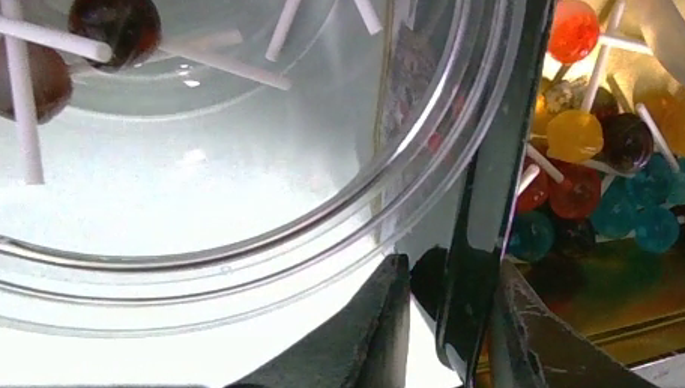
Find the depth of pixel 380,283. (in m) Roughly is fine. 0.12
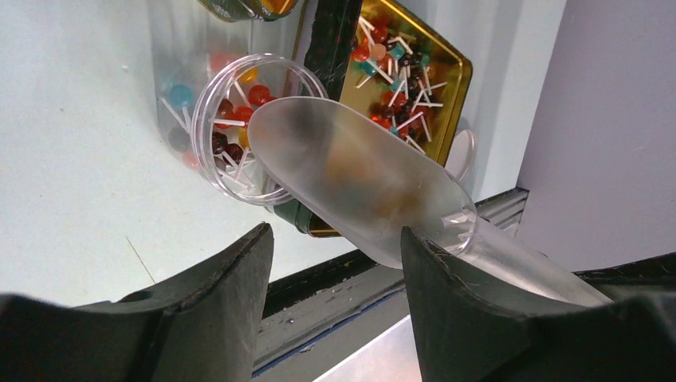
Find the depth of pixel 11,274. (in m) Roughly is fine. 0.17
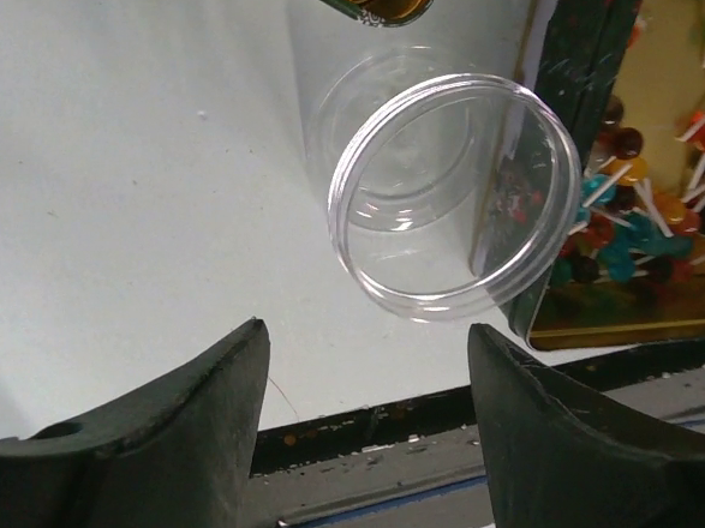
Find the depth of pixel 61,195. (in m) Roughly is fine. 0.19
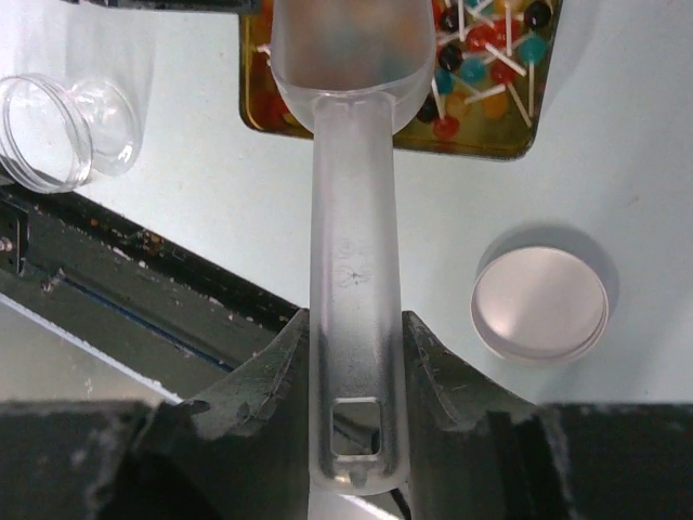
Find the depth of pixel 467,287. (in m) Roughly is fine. 0.32
